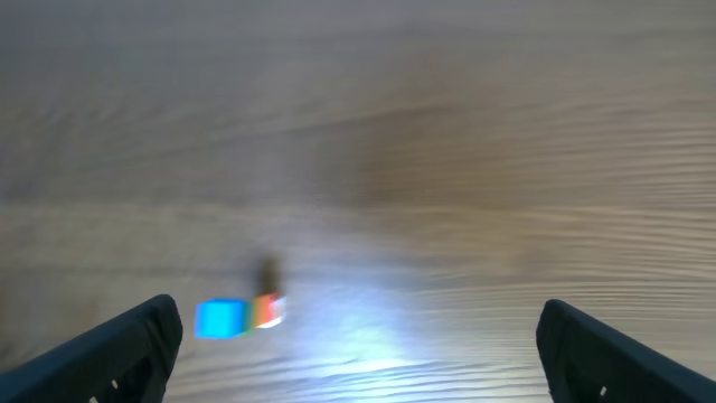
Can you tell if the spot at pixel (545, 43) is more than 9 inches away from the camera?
Yes

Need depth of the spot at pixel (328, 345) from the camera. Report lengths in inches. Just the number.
15.0

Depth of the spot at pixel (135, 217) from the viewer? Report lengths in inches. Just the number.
16.3

